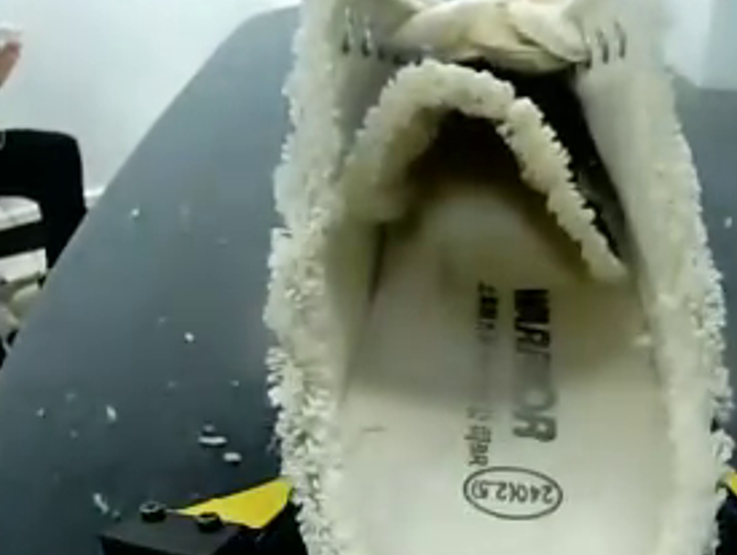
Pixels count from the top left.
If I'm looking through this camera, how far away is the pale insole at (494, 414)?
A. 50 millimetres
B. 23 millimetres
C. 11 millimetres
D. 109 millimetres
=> D.
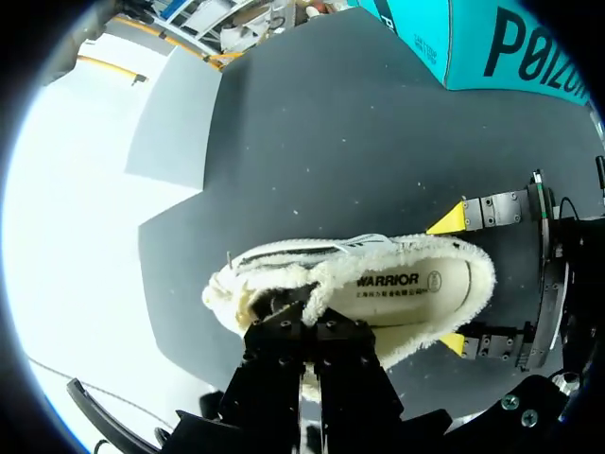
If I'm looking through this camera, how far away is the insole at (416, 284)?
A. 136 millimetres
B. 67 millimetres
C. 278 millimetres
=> A.
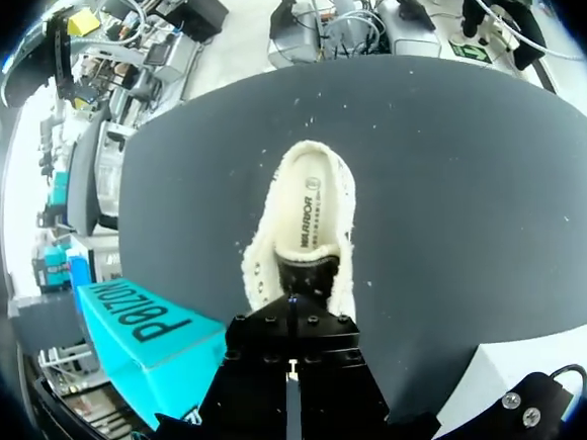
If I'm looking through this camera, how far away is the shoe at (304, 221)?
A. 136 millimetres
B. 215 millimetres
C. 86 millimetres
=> B.
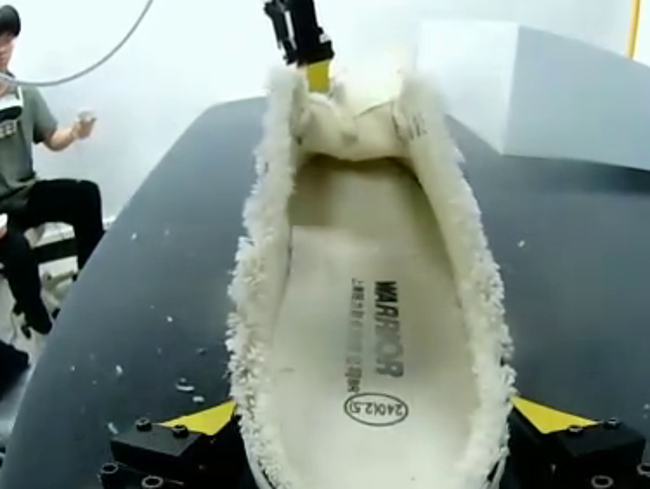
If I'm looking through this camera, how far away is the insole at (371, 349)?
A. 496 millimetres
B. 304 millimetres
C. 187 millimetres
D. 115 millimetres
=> D.
